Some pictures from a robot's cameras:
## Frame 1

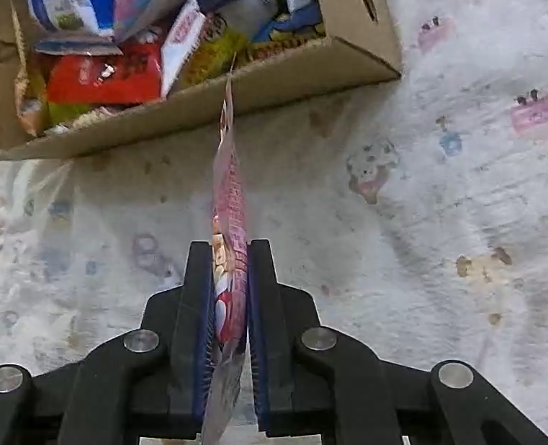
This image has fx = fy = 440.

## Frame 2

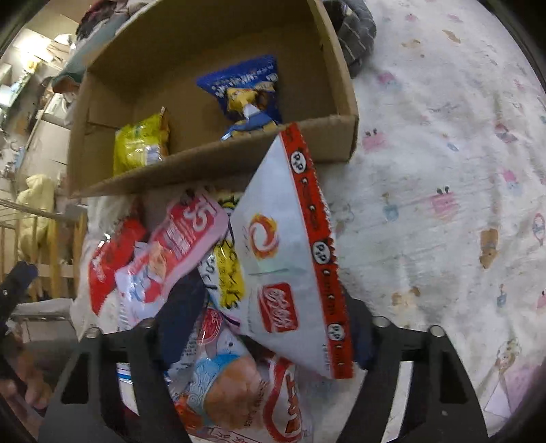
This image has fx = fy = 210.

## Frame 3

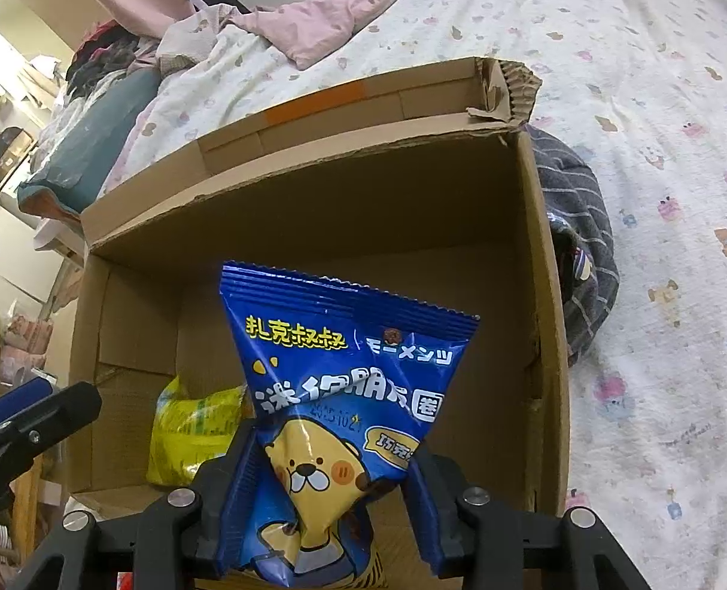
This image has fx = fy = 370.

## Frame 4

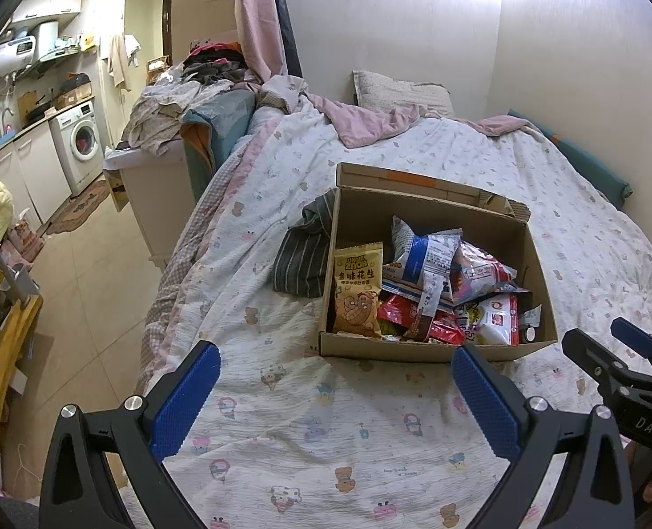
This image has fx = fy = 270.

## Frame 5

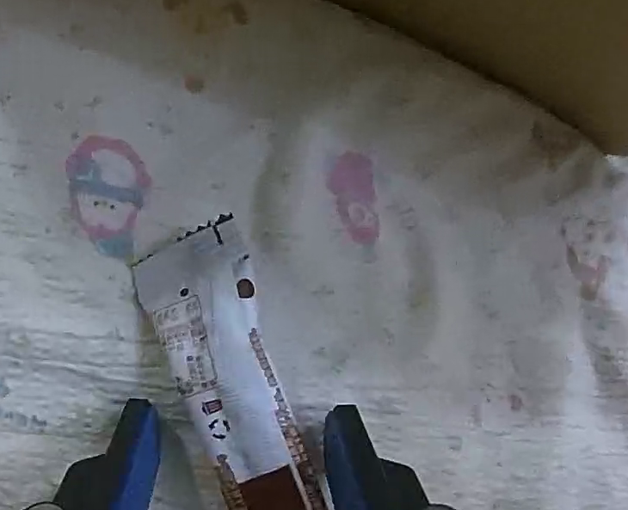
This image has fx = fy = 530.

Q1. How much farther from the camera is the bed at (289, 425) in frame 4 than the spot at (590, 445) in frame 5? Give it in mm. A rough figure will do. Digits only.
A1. 88

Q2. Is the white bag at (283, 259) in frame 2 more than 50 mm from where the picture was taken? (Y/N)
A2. Y

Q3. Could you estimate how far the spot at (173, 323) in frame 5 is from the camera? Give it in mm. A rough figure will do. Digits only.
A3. 114

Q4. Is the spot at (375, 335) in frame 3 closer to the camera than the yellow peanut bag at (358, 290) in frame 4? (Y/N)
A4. Y

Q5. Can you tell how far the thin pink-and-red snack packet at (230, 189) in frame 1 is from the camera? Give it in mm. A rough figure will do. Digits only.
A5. 128

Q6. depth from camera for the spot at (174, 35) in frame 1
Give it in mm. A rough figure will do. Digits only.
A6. 195

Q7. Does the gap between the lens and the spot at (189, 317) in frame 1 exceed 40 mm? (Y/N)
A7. Y

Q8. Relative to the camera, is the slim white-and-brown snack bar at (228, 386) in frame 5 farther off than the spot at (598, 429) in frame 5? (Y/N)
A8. N

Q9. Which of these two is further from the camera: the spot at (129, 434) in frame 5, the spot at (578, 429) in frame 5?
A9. spot at (578, 429) in frame 5

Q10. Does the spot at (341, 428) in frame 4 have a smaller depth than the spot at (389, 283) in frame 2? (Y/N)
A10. N

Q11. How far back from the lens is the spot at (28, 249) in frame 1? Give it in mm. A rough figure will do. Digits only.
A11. 368

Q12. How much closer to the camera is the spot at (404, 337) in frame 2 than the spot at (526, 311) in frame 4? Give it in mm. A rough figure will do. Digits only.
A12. 234

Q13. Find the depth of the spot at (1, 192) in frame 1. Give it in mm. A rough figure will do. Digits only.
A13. 460

